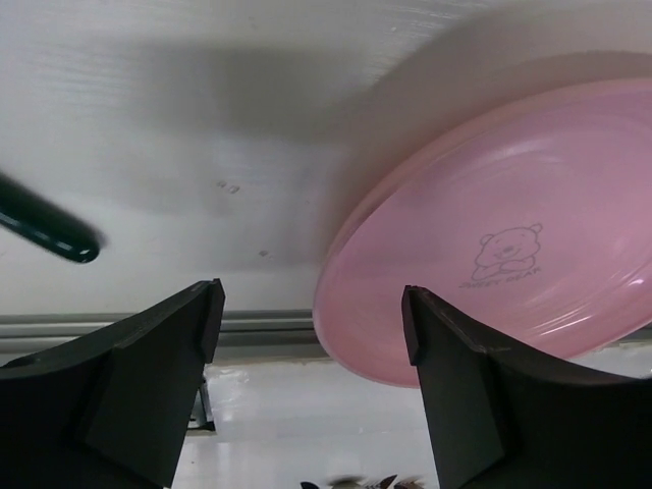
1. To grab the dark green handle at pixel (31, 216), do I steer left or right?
Left.
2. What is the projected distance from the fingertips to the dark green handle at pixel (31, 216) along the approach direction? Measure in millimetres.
~19 millimetres.
